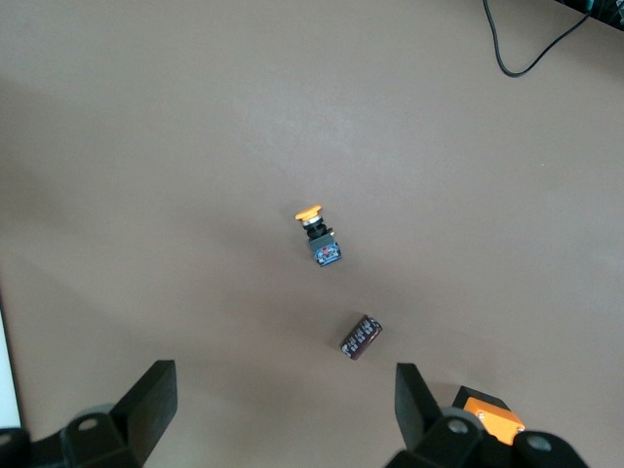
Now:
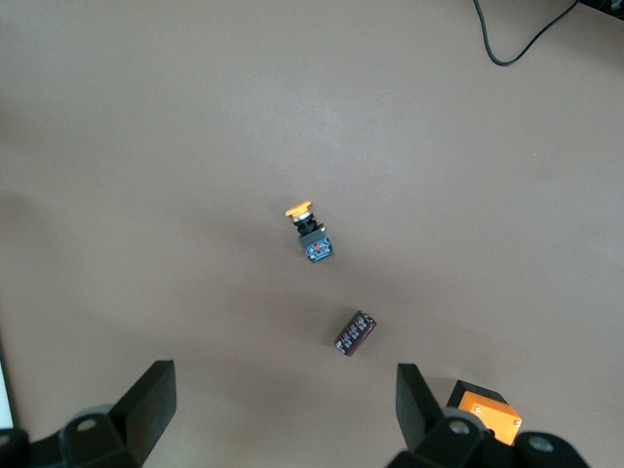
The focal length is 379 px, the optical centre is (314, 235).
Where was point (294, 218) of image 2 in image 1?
[304, 222]
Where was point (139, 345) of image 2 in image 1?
[146, 344]
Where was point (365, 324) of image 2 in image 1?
[371, 328]
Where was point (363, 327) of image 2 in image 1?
[369, 331]
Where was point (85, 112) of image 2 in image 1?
[99, 112]
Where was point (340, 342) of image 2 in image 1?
[346, 346]
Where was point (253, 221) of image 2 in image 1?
[263, 224]
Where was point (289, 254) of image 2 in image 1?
[297, 258]
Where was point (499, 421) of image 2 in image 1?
[502, 427]
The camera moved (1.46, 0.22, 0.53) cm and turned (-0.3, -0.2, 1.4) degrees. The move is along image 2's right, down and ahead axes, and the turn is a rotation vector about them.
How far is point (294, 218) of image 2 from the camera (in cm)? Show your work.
Match in image 1: (304, 222)
Lens distortion: small
Without the rotation = (304, 222) rotated by (0.3, 0.2, -1.4) degrees = (305, 220)
Disparity in x = 305 - 294 = 11 px
Pixels from centre = 305 - 314 = -9 px
Depth = (focal length * move right - pixels from centre * move ahead) / disparity = (379 * 1.46 - (-9) * 0.53) / 11 = (553.34 - (-4.77)) / 11 = 558.11 / 11 = 50.7 cm
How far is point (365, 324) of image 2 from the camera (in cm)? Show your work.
Match in image 1: (371, 328)
Lens distortion: small
Without the rotation = (371, 328) rotated by (0.3, 0.2, -1.4) degrees = (375, 325)
Disparity in x = 375 - 365 = 10 px
Pixels from centre = 375 - 314 = 61 px
Depth = (focal length * move right - pixels from centre * move ahead) / disparity = (379 * 1.46 - 61 * 0.53) / 10 = (553.34 - 32.33) / 10 = 521.01 / 10 = 52.1 cm
